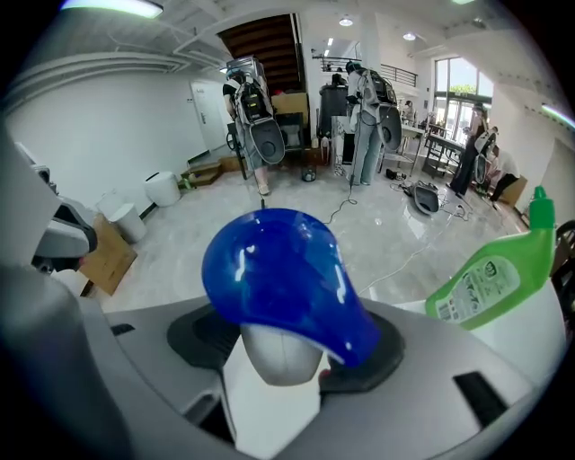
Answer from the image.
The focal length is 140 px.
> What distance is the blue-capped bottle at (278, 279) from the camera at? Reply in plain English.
From the viewpoint of this photo, the blue-capped bottle at (278, 279) is 7 centimetres away.
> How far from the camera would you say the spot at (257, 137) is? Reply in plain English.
The distance between the lens and the spot at (257, 137) is 118 centimetres.
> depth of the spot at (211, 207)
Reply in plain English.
The distance between the lens and the spot at (211, 207) is 156 centimetres.
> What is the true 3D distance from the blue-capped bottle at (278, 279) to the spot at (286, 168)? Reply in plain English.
The distance separating the blue-capped bottle at (278, 279) and the spot at (286, 168) is roughly 234 centimetres.
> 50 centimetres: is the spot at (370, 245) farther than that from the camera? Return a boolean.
true
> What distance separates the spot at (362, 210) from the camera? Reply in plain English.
From where the picture was taken, the spot at (362, 210) is about 123 centimetres away.
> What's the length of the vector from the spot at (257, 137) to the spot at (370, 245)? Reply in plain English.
The estimated distance from the spot at (370, 245) to the spot at (257, 137) is 139 centimetres.
